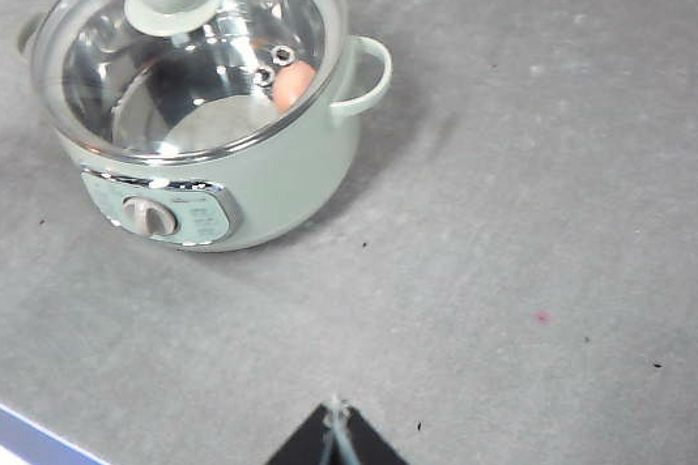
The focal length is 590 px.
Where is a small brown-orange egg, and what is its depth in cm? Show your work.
Location: (294, 77)
Endpoints: (273, 100), (309, 64)
Size in pixels = √((309 - 273)² + (100 - 64)²) = 51 px
Physical size ≈ 4.6 cm
Depth = focal length · physical size / size in pixels = 590 · 4.6 / 51 = 53.2 cm
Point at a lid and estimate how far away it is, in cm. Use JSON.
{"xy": [195, 96], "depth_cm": 55.0}
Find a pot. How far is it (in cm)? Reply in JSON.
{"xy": [209, 128], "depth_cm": 54.7}
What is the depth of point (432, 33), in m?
0.607
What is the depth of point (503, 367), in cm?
45.4
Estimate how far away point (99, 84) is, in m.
0.491
